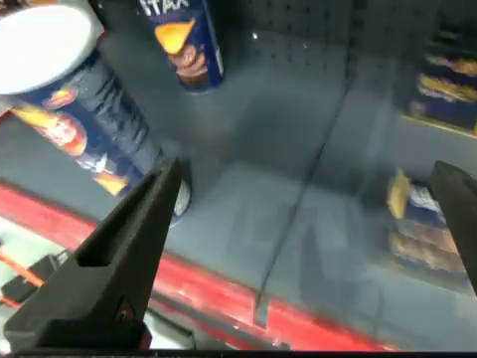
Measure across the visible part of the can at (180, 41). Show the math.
Physical size ≈ 6.6 cm
Opposite edges: (164, 50), (212, 27)
Size in the image = sqrt((212 - 164)^2 + (50 - 27)^2) = 53 px
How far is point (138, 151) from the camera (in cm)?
30.2
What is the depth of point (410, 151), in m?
0.375
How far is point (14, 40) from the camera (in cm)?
20.0
